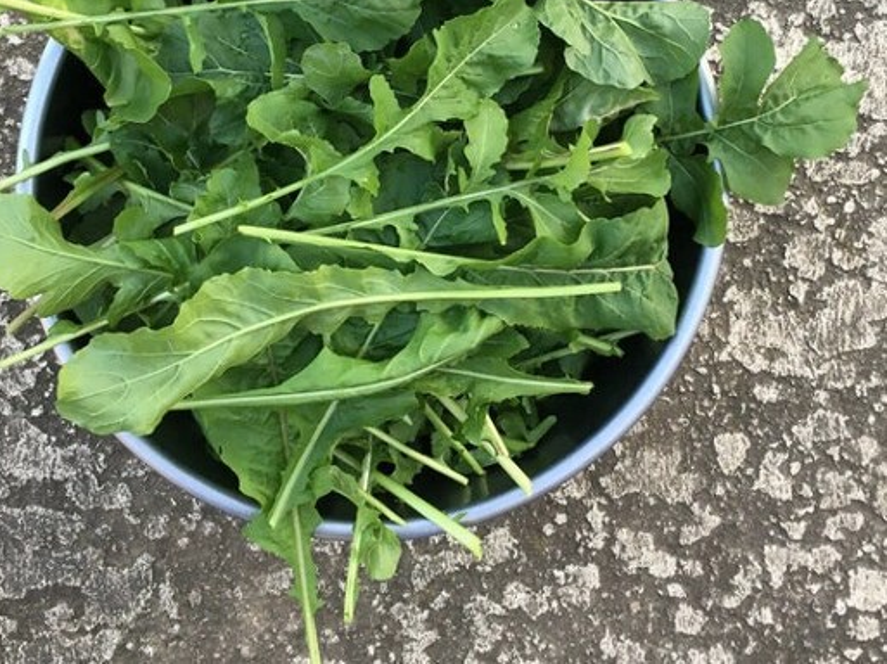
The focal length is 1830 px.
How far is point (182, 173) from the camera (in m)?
0.698
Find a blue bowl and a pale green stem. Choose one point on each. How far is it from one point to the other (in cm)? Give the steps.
Blue bowl: at (573, 412), depth: about 74.6 cm
Pale green stem: at (362, 248), depth: about 65.6 cm
Offset across the image: about 11.0 cm
Depth offset = 74.6 - 65.6 = 9.0 cm
Straight-line distance = sqrt(offset across the image^2 + depth offset^2) = sqrt(11.0^2 + 9.0^2) = 14.2 cm
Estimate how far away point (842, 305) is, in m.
0.889
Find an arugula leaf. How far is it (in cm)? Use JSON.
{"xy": [234, 334], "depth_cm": 64.2}
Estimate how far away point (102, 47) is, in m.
0.669
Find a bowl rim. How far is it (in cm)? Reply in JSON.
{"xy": [472, 509], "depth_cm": 72.0}
